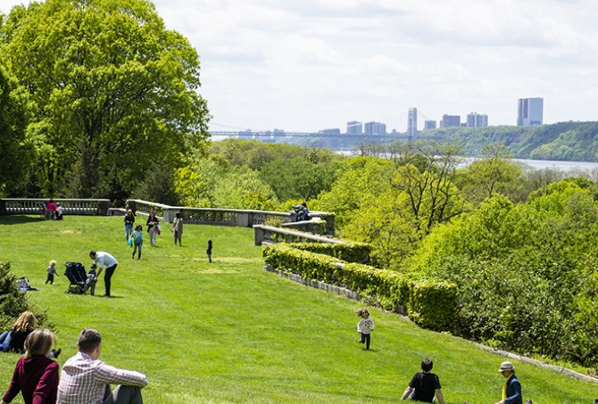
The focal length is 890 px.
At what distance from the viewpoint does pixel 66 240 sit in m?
41.1

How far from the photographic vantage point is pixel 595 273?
91.5 ft

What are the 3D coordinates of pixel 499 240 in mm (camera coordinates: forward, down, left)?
(50666, 2190, -11419)

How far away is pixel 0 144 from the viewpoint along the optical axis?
49.0 meters

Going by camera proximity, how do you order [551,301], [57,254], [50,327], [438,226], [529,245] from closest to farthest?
[50,327]
[551,301]
[57,254]
[529,245]
[438,226]

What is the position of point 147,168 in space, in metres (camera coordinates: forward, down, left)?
(60.91, -2.34, 10.44)

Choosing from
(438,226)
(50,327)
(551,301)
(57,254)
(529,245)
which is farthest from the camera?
(438,226)

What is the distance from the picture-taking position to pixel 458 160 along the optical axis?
67703mm

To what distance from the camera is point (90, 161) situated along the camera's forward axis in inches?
2256

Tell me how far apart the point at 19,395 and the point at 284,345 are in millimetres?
11132

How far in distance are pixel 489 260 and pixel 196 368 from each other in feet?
65.2

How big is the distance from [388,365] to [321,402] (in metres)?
6.34

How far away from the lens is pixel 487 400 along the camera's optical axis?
19.5 meters

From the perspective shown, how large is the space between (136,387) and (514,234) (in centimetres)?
4378

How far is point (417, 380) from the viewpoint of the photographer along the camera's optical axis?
17.7 metres

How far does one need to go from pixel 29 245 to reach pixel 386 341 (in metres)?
19.0

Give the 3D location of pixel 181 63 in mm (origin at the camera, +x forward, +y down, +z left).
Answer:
(64392, -10068, 8546)

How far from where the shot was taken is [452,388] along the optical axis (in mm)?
20340

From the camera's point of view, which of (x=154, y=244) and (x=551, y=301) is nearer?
(x=551, y=301)

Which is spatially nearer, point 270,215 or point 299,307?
point 299,307

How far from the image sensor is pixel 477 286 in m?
28.9

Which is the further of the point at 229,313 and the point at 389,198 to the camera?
the point at 389,198

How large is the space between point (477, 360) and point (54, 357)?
39.6 ft
